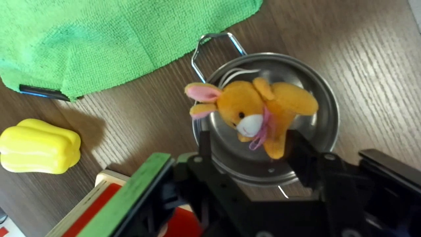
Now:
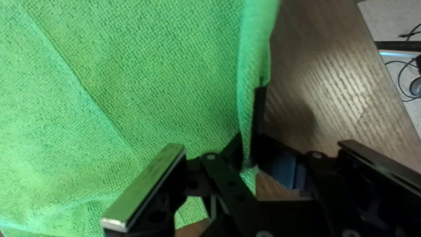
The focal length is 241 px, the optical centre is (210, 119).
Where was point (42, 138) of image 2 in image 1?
out of view
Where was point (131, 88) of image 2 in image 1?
out of view
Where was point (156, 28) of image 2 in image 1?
out of view
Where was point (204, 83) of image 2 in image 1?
out of view
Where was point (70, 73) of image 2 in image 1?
out of view
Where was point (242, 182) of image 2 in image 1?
on the gripper
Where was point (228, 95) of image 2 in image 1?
out of view
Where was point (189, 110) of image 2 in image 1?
out of view
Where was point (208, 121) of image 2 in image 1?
out of view
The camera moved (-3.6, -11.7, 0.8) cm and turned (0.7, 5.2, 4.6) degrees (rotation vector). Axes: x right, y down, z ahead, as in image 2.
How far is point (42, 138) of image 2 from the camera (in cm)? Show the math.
Same point in image 1: out of view, so can't triangulate
Estimated depth ≈ 17.1 cm
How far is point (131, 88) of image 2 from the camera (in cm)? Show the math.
Same point in image 1: out of view, so can't triangulate
Estimated depth ≈ 15.4 cm
